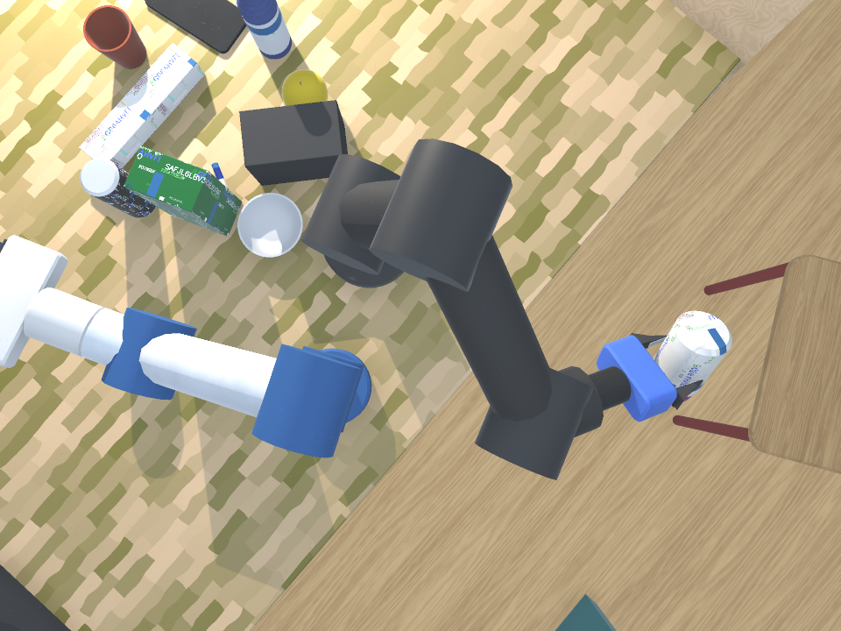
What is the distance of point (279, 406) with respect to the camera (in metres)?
0.63

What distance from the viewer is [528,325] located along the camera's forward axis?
70.5 centimetres

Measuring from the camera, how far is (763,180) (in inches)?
74.62

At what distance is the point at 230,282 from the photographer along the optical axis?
39.42 inches

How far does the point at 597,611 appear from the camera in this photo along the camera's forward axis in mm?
1677

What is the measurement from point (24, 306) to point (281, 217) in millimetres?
368

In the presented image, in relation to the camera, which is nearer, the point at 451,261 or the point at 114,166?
the point at 451,261

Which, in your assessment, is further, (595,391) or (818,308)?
(818,308)

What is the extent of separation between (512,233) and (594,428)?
34.8 cm

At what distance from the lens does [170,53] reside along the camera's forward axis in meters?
0.99

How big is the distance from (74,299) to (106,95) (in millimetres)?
403

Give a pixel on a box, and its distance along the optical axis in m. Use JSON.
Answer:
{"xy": [144, 107], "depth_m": 0.982}

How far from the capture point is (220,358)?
71.1cm

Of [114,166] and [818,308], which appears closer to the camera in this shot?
[114,166]

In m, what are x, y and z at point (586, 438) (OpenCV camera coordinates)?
(0.465, 0.345, 1.839)

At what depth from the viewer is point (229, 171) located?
1015 mm

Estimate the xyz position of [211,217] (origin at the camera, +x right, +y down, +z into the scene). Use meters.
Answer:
(-0.292, -0.136, 0.917)

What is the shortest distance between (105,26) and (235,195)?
0.33m
